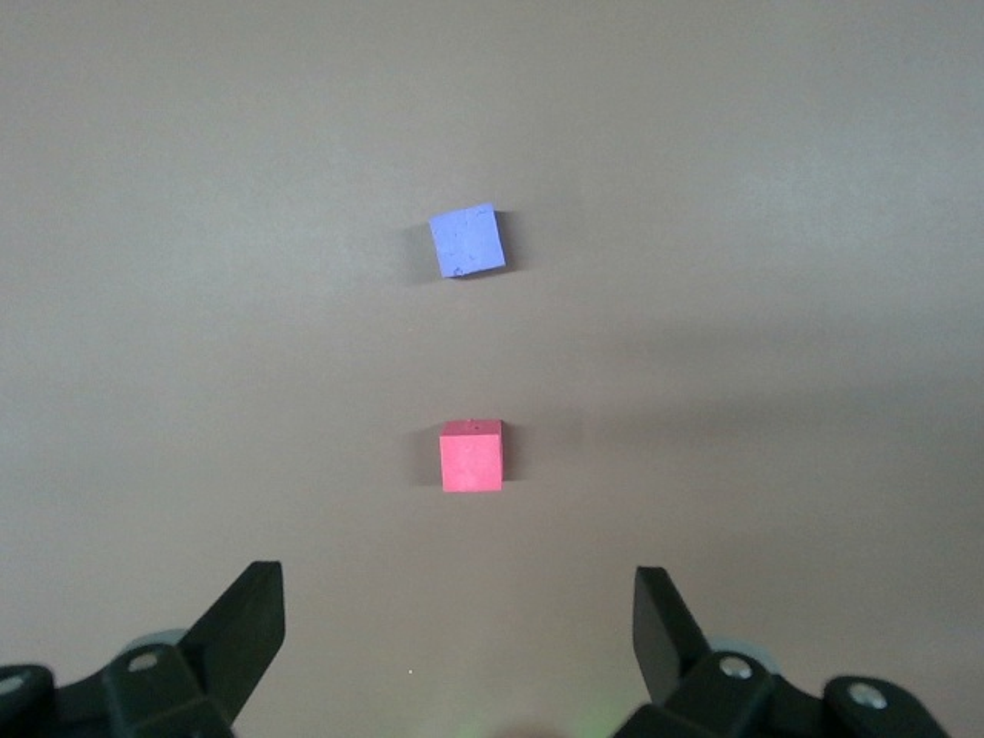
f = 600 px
Q1. Approach-axis distance from fingertips to the purple-blue cube at (468, 242), please.
(A) 61.0cm (B) 41.4cm
A1. (B) 41.4cm

Q2. Are the gripper and the red-pink cube at (471, 457) aligned to within 2.7cm?
(A) Yes (B) No
A2. (B) No

Q3. distance from camera to the red-pink cube at (471, 457)?
(A) 32.2cm (B) 59.9cm
A3. (B) 59.9cm

